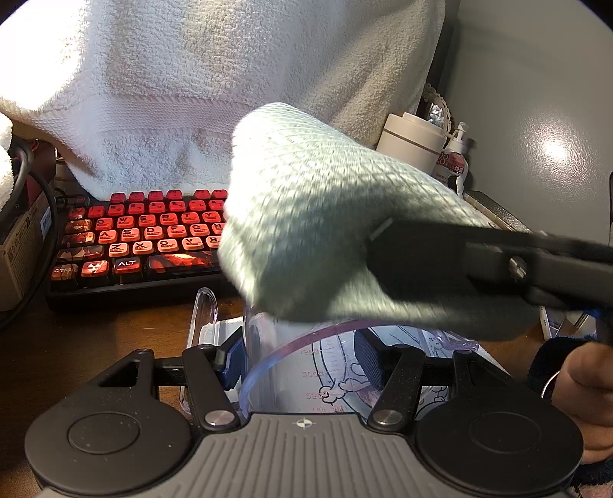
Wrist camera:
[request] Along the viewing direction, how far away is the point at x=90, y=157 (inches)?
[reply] 7.3 inches
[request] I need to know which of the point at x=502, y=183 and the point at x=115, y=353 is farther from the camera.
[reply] The point at x=502, y=183
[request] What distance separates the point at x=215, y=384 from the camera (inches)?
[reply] 2.8 inches
